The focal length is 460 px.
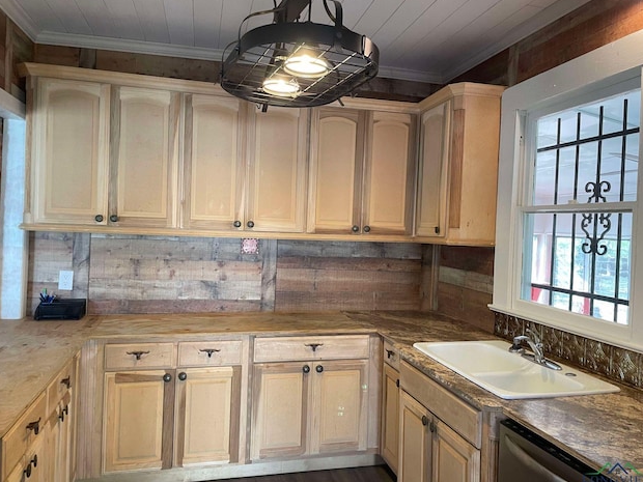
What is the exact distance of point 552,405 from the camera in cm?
166

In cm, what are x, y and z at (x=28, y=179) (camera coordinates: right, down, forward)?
(-165, -34, 259)

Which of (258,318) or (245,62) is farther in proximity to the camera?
(258,318)

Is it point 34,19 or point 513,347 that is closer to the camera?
point 513,347

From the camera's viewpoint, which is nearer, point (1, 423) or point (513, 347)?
point (1, 423)

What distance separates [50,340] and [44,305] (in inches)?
20.0

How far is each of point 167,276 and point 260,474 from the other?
4.46ft

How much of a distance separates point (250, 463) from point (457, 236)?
179 centimetres

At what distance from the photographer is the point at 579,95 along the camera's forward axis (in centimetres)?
219

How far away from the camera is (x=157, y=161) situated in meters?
2.74

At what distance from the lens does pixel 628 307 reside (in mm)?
1881

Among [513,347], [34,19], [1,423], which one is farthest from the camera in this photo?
[34,19]

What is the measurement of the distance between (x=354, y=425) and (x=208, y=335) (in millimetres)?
1044

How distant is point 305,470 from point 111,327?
143 cm

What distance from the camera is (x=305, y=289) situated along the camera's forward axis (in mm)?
3267

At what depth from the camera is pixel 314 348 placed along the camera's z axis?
2.72 metres

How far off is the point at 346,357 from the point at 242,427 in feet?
2.38

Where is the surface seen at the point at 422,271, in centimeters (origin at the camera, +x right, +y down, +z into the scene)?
(76, 23, 348)

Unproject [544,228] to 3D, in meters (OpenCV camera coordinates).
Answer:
(1.17, -0.06, 2.41)

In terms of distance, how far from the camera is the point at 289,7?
5.66 ft

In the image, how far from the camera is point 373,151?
305 cm

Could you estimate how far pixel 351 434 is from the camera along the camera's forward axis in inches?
110

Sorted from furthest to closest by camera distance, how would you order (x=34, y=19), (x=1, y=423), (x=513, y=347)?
(x=34, y=19) > (x=513, y=347) > (x=1, y=423)
